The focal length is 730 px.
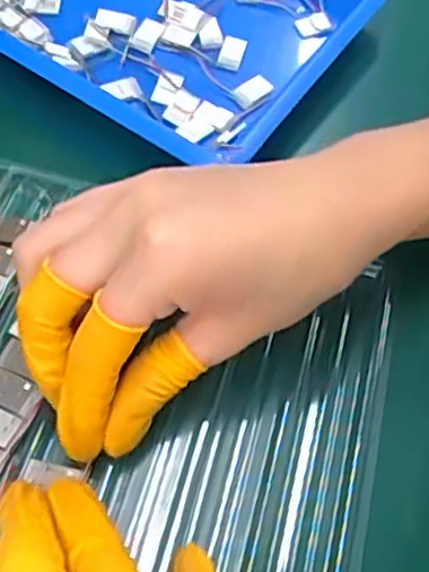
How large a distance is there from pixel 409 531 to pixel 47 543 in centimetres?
13.0

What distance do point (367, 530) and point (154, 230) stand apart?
13.9 centimetres

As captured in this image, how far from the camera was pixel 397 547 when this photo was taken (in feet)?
0.895

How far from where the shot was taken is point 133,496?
0.290 m

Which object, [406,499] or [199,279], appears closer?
[199,279]

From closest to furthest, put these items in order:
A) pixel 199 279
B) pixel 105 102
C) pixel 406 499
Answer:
1. pixel 199 279
2. pixel 406 499
3. pixel 105 102

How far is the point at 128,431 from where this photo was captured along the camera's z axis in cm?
26.0

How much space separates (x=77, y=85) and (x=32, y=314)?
0.129 m

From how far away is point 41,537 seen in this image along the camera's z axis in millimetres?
223

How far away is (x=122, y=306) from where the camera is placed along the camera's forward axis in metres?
0.225

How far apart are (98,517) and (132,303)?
66 millimetres

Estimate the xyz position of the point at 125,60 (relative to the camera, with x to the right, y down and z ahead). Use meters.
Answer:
(-0.044, -0.111, 0.355)

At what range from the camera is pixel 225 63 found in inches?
14.21

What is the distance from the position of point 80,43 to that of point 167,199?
164 mm

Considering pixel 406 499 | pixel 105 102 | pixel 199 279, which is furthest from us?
pixel 105 102

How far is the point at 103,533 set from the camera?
23.2cm

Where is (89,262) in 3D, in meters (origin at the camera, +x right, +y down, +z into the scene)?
(-0.039, -0.008, 0.238)

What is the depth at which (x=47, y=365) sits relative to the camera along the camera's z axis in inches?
9.84

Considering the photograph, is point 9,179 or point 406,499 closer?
point 406,499

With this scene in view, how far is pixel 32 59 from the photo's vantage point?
1.084ft

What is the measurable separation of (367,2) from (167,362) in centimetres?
22.3

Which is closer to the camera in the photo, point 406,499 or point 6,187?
point 406,499

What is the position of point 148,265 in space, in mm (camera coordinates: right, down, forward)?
(-19, -7, 218)
